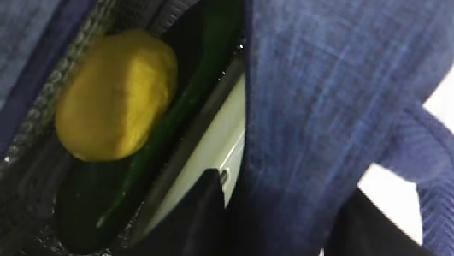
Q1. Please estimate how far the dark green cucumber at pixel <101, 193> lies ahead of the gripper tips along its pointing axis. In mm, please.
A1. 67 millimeters or so.

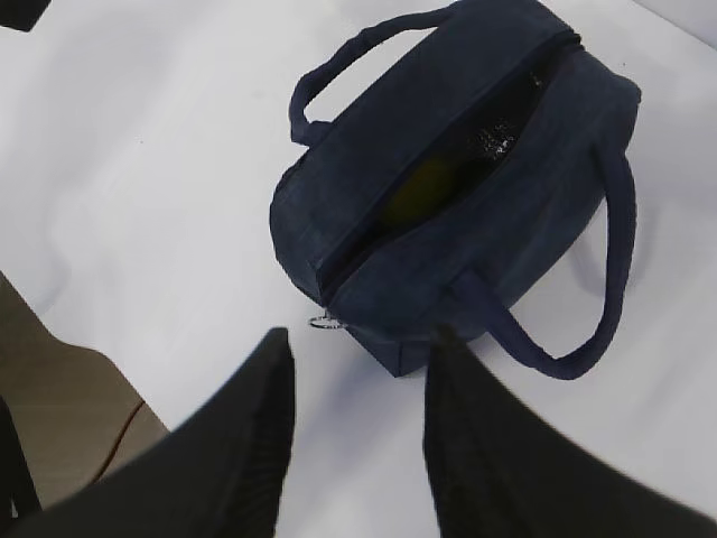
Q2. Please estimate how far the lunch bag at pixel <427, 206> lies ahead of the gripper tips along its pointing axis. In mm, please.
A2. 179 millimeters or so.

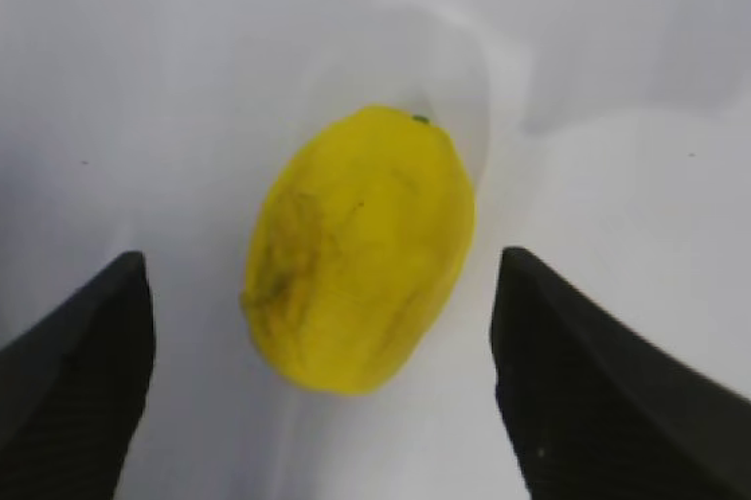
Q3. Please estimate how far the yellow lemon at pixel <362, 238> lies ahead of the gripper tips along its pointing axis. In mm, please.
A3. 17 millimeters or so.

